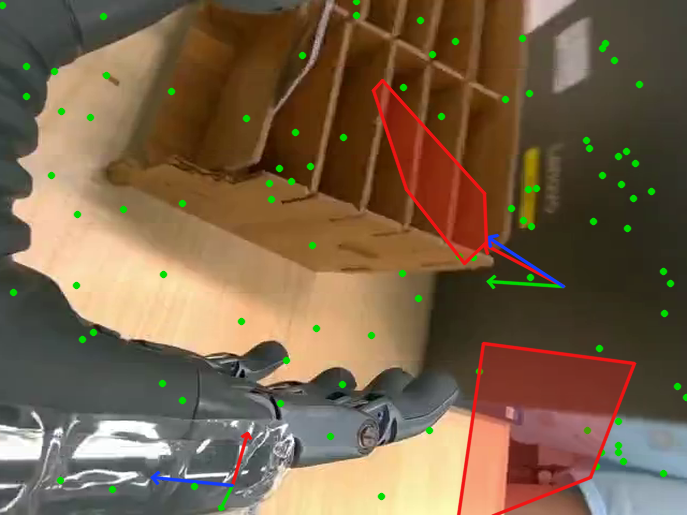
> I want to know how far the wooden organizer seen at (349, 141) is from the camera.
9.6 in
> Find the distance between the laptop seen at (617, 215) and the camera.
12.2 in
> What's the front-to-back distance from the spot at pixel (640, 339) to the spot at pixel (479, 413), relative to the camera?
9.8 in
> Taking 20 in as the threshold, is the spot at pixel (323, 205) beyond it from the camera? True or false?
false
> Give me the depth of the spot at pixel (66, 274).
8.4 in
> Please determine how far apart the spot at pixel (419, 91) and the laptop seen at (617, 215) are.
6.4 in
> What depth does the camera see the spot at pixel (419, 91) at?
10.2 in
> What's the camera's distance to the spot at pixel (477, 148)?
11.0 in
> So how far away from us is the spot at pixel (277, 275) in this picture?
12.4 in
